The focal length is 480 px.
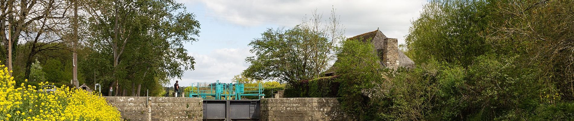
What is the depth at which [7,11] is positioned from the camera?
17984 millimetres

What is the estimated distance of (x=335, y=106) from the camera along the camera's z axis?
20.2 meters

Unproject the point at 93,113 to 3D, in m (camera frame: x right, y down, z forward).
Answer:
(-3.97, 1.09, 9.80)

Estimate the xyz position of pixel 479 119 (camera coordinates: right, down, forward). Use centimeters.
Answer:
(552, 170, 1373)

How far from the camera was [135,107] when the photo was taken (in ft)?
61.9

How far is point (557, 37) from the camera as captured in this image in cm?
973

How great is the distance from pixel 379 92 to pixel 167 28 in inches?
465

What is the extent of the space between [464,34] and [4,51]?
61.6 feet

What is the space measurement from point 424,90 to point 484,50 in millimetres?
4352

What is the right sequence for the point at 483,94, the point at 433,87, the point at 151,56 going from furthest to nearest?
the point at 151,56 > the point at 433,87 > the point at 483,94

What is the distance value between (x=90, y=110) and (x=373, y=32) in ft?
63.7

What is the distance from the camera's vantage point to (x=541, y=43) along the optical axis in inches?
400

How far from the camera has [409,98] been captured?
1636 cm

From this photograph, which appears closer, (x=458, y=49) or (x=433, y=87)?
(x=433, y=87)

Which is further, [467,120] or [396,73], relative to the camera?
[396,73]

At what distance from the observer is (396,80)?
1692 centimetres

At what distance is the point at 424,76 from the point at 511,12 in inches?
236

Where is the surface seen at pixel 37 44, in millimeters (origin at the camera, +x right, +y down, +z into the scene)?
(-12987, -827, 24938)

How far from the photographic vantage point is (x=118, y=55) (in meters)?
23.0

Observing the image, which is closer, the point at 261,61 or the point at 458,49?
the point at 458,49

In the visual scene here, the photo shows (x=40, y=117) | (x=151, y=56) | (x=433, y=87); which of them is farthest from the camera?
(x=151, y=56)

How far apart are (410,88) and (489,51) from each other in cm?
404

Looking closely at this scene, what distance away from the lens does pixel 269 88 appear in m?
30.6
